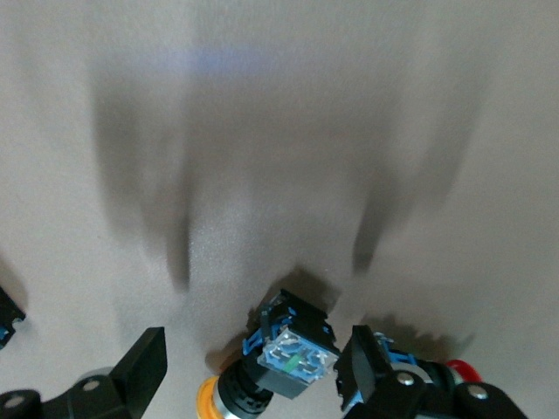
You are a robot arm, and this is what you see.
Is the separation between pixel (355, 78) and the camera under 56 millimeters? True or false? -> False.
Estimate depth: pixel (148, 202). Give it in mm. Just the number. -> 145
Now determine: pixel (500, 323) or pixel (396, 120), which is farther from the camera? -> pixel (500, 323)
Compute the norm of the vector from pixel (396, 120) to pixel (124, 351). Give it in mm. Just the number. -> 181
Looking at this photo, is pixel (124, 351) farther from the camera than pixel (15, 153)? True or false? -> True.
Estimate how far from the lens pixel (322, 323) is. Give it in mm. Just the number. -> 171
